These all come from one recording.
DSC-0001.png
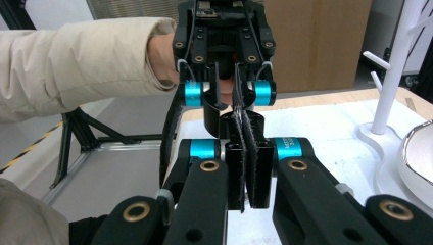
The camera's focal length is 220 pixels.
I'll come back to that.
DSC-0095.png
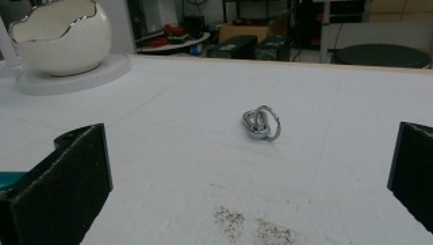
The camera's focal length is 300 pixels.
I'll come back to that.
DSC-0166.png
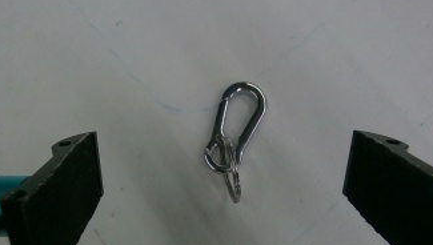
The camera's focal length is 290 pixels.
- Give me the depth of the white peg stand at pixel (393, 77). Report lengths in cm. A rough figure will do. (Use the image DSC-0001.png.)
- ~34 cm
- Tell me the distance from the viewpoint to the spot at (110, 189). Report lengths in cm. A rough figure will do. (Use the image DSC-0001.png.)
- ~124 cm
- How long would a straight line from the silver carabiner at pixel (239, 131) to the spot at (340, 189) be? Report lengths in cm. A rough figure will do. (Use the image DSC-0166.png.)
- ~6 cm
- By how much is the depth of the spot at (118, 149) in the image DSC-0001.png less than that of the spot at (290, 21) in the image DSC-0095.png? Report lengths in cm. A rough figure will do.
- 119 cm
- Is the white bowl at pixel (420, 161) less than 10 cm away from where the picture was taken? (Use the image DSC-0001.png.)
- no
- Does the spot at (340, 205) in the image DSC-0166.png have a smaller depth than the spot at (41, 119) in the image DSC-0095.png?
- yes
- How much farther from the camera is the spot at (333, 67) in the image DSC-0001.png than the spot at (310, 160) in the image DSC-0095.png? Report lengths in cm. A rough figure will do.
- 160 cm
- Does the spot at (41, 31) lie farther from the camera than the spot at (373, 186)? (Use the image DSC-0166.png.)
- yes
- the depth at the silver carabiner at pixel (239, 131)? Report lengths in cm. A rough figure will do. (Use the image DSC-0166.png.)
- ~15 cm
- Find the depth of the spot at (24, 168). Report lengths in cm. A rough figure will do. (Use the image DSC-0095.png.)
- ~24 cm
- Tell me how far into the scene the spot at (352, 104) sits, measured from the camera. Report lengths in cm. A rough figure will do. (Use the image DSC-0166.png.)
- ~15 cm
